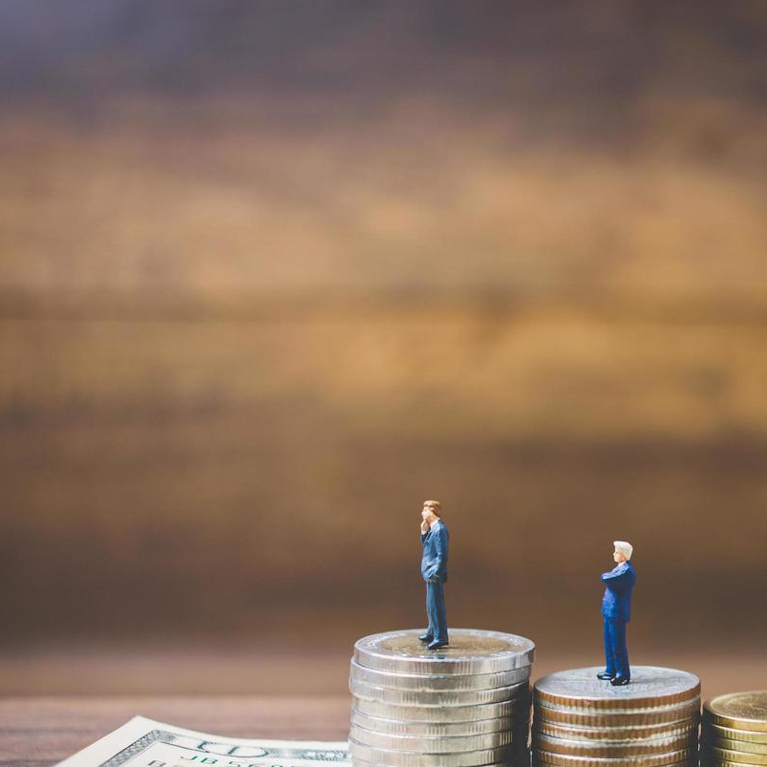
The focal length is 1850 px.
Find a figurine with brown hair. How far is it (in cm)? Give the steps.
Location: (435, 574)
Edge pixels: (432, 500), (436, 649)
Span in the image = √((436 − 432)² + (649 − 500)²) = 149 px
True span ≈ 2.2 cm
Distance from the camera = focal length × true span ÷ span in the image = 1850 × 2.2 ÷ 149 = 27.3 cm
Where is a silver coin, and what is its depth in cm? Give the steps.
Location: (447, 658)
Edge pixels: (353, 652), (534, 652)
Span in the image = 534 − 353 = 181 px
True span ≈ 2.6 cm
Distance from the camera = focal length × true span ÷ span in the image = 1850 × 2.6 ÷ 181 = 26.6 cm
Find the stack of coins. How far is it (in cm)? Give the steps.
Location: (438, 714)
Edge pixels: (351, 736), (525, 692)
Span in the image = √((525 − 351)² + (736 − 692)²) = 179 px
True span ≈ 2.5 cm
Distance from the camera = focal length × true span ÷ span in the image = 1850 × 2.5 ÷ 179 = 25.8 cm
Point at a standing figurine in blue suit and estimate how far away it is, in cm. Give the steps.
Location: (617, 614)
Edge pixels: (614, 685), (620, 543)
Span in the image = √((620 − 614)² + (685 − 543)²) = 142 px
True span ≈ 2.1 cm
Distance from the camera = focal length × true span ÷ span in the image = 1850 × 2.1 ÷ 142 = 27.4 cm
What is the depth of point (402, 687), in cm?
25.5
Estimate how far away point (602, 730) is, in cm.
25.4
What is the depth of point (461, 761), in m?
0.255
